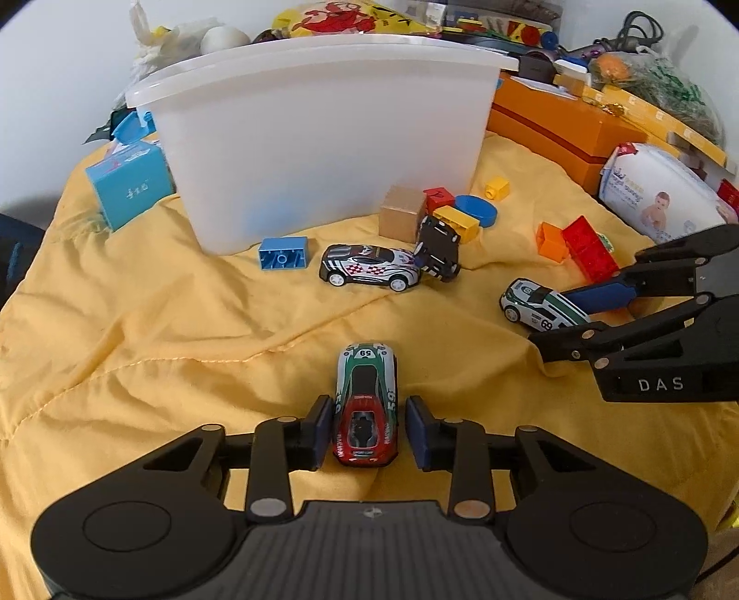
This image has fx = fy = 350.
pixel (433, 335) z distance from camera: 18.7 centimeters
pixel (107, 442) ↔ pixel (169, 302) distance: 10.1 centimeters
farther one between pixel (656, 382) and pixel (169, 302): Pixel (169, 302)
